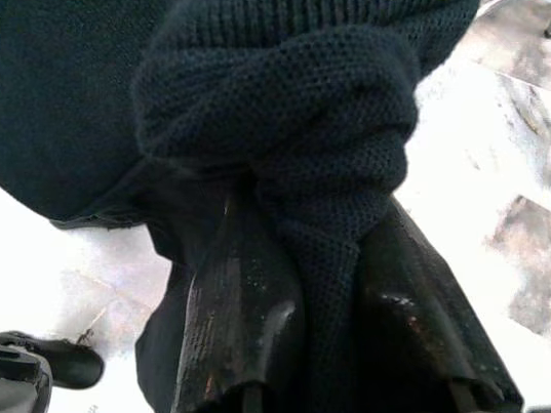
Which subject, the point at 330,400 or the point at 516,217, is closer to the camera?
the point at 330,400

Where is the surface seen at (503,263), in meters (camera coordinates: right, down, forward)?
(0.488, 0.123, 0.894)

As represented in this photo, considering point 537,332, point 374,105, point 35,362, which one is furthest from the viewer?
point 537,332

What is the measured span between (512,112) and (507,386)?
110.0 centimetres

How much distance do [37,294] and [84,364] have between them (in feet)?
0.449

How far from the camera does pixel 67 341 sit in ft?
2.105

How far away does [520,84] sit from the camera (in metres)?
1.026

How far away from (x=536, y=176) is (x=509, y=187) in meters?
0.081

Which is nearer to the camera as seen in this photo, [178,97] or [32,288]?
[178,97]

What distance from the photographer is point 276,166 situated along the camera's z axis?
0.061m

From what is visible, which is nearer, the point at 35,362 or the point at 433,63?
the point at 433,63

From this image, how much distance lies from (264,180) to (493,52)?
117.0cm

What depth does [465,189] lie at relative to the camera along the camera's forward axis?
92.0cm

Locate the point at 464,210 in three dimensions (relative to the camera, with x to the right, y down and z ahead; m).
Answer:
(0.410, 0.009, 0.906)

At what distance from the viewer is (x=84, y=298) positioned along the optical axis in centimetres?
66.4

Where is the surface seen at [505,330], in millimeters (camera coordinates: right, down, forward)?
(473, 256, 857)

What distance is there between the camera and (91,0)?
0.314 ft

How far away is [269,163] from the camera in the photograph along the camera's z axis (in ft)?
0.202

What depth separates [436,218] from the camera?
0.886 metres

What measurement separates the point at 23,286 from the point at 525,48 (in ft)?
4.048

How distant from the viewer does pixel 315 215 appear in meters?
0.061

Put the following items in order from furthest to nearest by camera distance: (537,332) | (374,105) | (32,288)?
(537,332), (32,288), (374,105)

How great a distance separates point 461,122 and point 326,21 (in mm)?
1011
